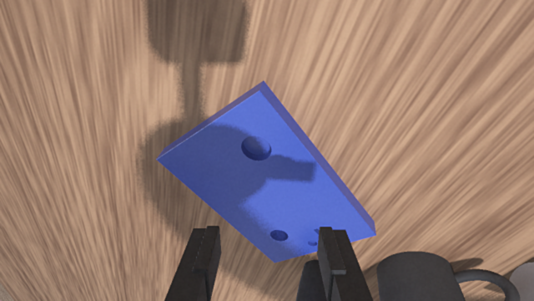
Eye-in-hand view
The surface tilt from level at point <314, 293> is 85°.
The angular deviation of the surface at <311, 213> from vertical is 90°.
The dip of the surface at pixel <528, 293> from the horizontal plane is 90°.
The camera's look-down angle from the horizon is 51°.
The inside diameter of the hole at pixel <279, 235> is 2 centimeters.
